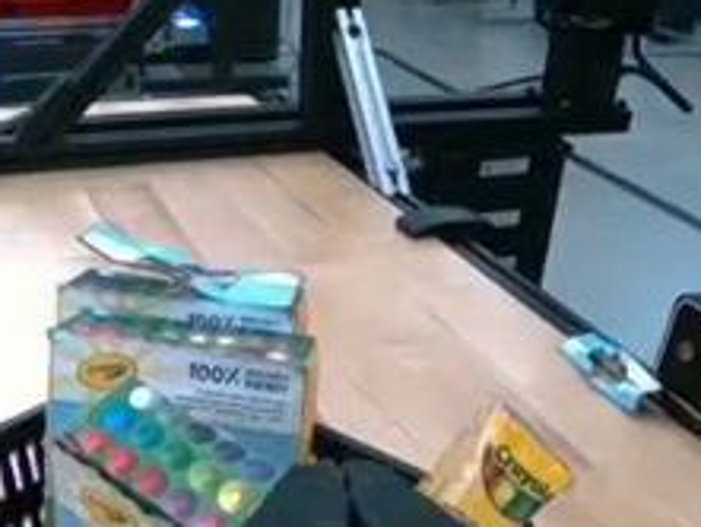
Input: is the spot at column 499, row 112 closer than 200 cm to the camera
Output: yes
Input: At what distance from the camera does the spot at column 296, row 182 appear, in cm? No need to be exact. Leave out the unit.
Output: 74
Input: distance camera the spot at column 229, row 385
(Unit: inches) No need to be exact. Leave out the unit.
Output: 11
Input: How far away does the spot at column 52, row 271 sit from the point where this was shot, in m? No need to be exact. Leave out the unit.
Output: 0.57
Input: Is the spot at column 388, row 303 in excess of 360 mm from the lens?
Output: yes
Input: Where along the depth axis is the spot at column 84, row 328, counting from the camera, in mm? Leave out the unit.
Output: 283
